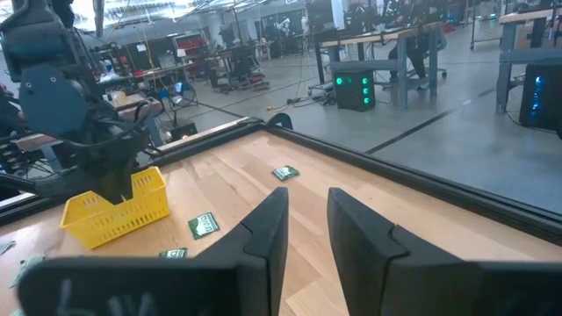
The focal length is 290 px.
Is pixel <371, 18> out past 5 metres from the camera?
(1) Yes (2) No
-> 2
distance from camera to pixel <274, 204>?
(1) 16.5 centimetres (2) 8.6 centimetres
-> 2
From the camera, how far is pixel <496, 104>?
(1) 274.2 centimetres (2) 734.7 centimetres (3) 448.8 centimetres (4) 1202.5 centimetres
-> 1
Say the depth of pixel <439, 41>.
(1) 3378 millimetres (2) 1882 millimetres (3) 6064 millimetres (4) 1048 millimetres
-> 1
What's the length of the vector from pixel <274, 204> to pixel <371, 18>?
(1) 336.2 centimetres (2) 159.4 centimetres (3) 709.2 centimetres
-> 1
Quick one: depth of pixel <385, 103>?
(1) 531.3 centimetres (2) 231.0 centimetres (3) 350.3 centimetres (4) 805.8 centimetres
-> 3
